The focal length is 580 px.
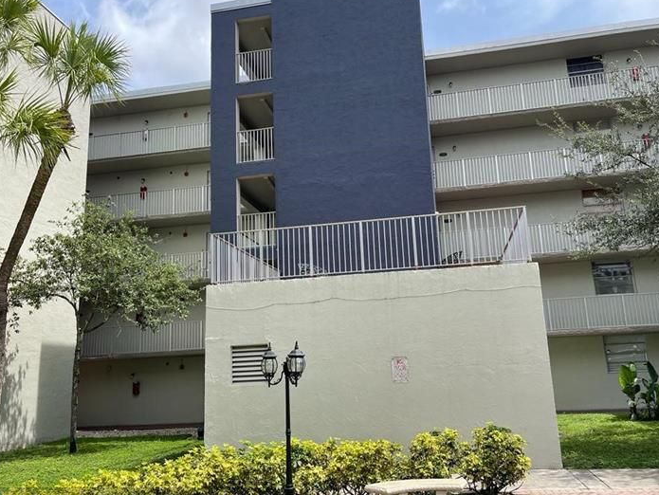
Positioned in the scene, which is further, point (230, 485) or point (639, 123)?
point (639, 123)

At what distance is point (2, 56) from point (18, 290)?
721 cm

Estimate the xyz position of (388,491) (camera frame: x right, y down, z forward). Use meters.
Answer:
(0.73, 3.01, 7.16)

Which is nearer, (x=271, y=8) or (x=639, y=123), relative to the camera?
(x=639, y=123)

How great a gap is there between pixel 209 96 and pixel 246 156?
17.1ft

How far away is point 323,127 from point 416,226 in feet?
26.8

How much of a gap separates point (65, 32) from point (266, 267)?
6409mm

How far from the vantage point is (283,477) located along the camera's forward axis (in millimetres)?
7947

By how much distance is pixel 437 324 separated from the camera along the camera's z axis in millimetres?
10654

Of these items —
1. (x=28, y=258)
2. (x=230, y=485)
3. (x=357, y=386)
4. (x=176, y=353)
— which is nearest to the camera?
(x=230, y=485)

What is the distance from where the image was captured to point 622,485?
8.69m

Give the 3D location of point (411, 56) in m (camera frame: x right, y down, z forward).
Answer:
(2.73, -6.39, 19.20)

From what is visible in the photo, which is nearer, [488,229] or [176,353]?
[488,229]

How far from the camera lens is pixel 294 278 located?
455 inches

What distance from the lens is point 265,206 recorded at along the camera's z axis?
23.0 m

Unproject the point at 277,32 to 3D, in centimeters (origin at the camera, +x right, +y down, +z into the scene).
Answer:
(-185, -764, 2055)

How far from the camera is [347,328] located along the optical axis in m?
11.0

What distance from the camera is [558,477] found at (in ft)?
30.7

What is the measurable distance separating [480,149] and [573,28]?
5415 millimetres

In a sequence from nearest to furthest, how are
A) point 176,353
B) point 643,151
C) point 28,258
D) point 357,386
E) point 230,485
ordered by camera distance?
point 230,485 < point 357,386 < point 643,151 < point 28,258 < point 176,353

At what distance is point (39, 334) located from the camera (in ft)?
59.9

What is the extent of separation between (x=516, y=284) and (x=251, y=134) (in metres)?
12.7

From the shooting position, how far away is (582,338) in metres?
19.8
